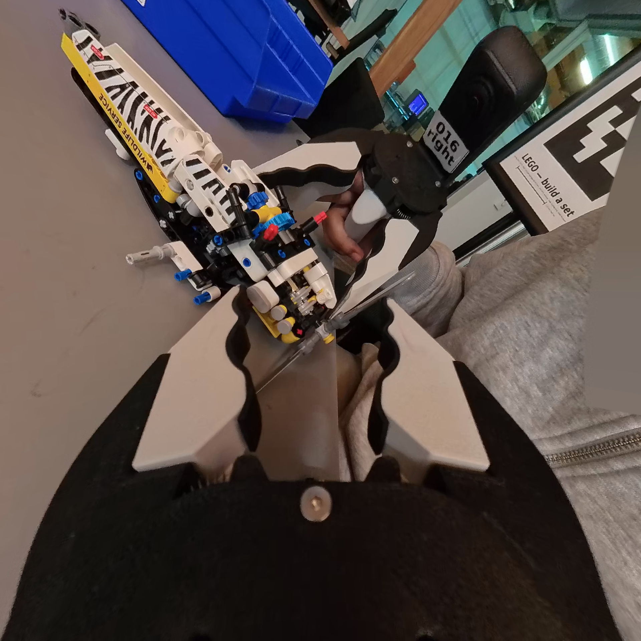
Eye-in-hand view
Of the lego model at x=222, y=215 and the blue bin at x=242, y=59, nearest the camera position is the lego model.
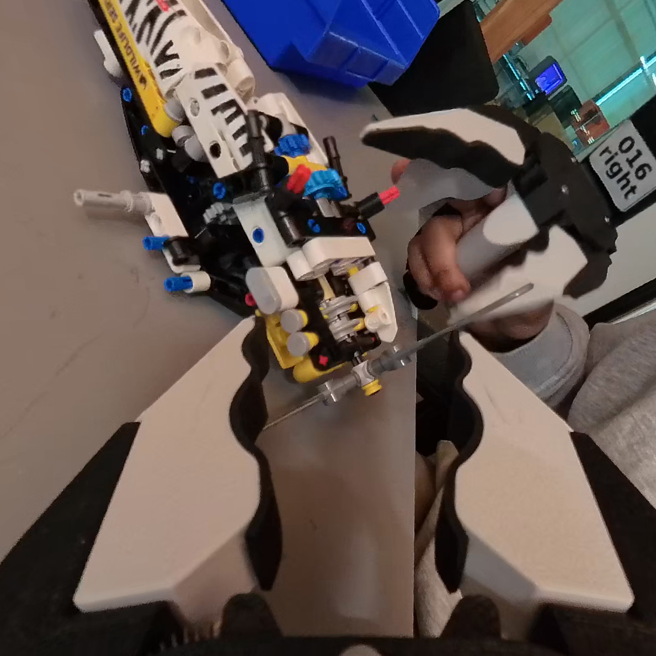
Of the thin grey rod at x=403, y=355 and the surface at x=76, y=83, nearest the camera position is the thin grey rod at x=403, y=355.
